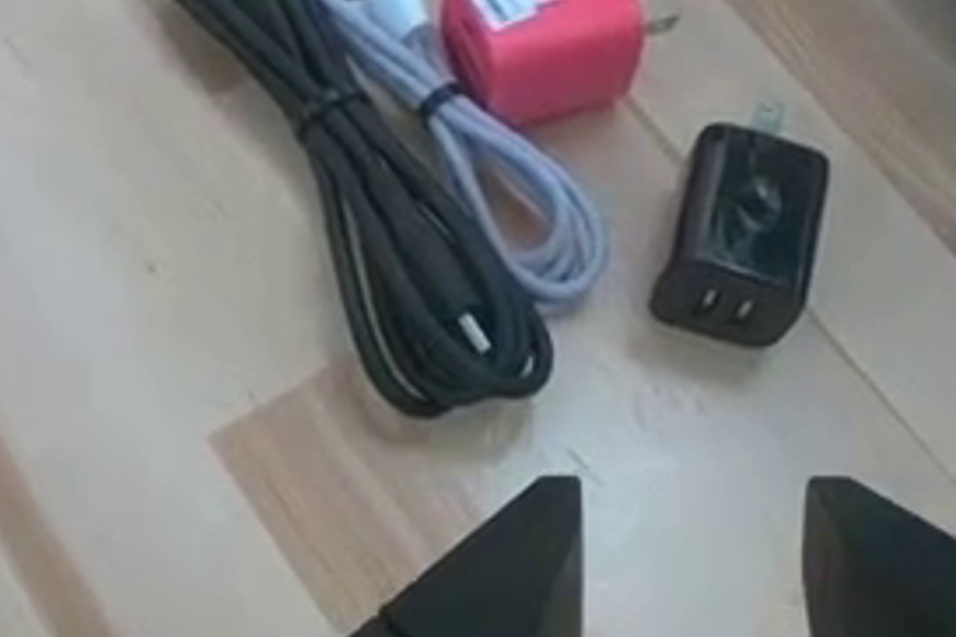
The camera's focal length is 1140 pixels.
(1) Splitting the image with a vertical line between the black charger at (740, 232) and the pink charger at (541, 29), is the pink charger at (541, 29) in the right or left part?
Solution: left
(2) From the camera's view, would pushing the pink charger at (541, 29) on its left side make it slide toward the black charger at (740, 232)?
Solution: yes
